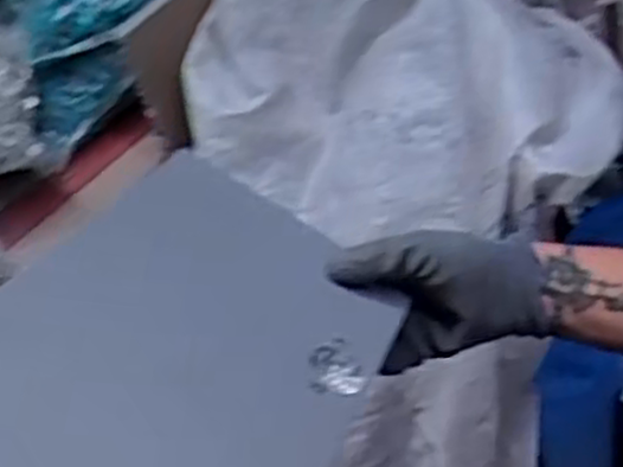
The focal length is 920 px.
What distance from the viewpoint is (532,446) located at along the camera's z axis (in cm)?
92.9

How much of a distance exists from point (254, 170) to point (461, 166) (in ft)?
0.663

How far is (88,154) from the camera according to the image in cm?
100.3

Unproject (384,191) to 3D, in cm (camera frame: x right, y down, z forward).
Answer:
(6.8, -3.9, 85.8)

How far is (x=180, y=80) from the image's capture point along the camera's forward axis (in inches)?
36.72

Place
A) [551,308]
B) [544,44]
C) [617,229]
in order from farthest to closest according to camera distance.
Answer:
1. [617,229]
2. [544,44]
3. [551,308]

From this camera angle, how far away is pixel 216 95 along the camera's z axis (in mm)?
949

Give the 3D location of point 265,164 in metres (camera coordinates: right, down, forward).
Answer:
(-0.044, -0.068, 0.901)

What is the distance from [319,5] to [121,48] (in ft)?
0.725

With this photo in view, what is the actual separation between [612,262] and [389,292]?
0.145m

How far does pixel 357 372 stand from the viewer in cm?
55.6

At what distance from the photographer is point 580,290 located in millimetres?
594

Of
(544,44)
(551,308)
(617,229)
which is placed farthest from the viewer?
(617,229)

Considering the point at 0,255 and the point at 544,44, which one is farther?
the point at 0,255

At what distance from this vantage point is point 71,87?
39.68 inches

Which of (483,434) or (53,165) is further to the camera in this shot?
(53,165)

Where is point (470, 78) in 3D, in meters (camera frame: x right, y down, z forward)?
(0.139, -0.135, 0.804)

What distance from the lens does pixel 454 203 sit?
84.2cm

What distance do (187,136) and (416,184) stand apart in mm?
283

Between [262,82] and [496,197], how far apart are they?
12.89 inches

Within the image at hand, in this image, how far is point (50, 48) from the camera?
3.202ft

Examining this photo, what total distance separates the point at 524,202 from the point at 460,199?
0.109 m

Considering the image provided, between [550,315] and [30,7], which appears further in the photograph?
[30,7]
